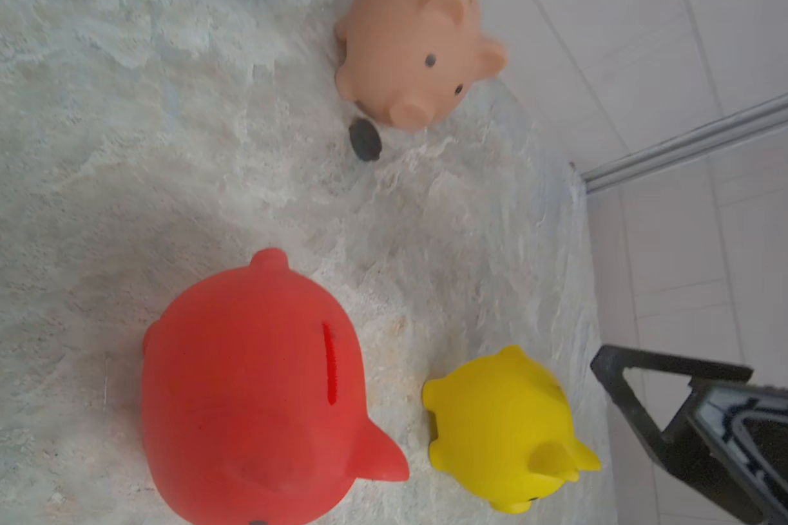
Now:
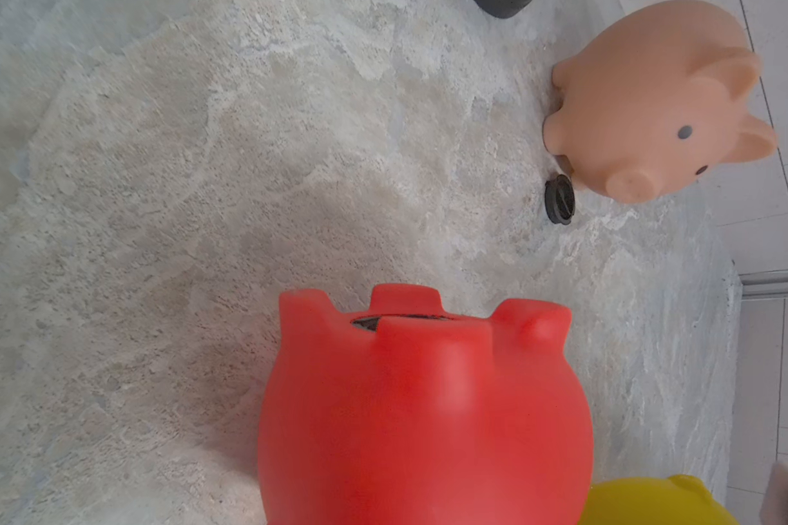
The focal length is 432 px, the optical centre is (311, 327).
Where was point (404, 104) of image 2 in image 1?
[178, 84]
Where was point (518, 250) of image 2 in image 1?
[332, 191]
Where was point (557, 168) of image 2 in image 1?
[358, 113]
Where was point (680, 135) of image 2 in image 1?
[428, 63]
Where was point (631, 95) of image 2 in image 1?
[384, 38]
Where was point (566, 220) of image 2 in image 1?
[376, 157]
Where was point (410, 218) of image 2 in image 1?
[206, 182]
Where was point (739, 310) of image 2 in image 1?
[586, 204]
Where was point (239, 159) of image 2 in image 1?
[5, 160]
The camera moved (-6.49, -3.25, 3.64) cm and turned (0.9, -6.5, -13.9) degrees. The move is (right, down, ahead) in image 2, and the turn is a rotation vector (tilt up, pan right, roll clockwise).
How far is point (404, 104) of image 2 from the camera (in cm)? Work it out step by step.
Same point in image 1: (178, 84)
Lens distortion: small, but non-square pixels can throw off triangulation
Depth by eye ≈ 22.8 cm
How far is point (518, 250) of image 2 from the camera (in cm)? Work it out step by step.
Same point in image 1: (332, 191)
Lens distortion: small, but non-square pixels can throw off triangulation
Depth by eye ≈ 29.5 cm
